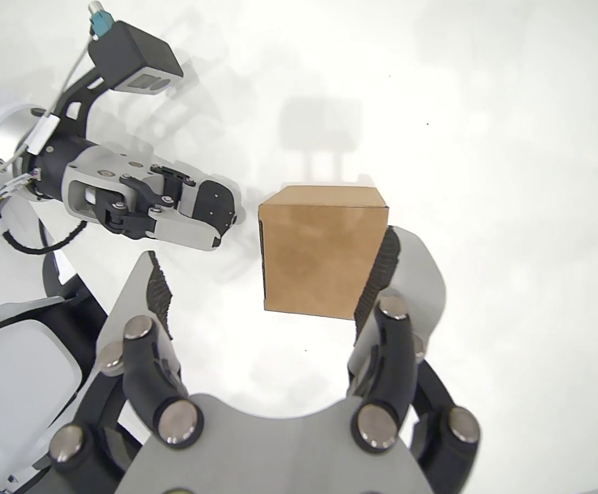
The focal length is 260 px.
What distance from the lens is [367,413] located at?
0.192ft

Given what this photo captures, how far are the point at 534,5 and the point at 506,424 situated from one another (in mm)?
402

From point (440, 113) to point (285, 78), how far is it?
0.130 meters

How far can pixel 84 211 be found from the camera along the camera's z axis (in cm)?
18.8

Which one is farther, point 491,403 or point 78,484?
point 491,403

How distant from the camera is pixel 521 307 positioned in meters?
0.246

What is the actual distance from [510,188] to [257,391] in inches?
14.33

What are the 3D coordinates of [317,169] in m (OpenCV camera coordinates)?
(0.015, -0.070, 0.239)

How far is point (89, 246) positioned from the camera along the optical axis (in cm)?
31.7

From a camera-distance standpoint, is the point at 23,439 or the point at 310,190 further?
the point at 23,439

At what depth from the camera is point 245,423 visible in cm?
5.9

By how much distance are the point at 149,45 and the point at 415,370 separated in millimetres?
247

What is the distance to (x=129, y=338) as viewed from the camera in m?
0.075

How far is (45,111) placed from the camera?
0.196 metres

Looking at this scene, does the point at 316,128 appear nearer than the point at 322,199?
No

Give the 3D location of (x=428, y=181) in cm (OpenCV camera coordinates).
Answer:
(10.9, -5.5, 22.5)

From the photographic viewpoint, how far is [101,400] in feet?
0.220
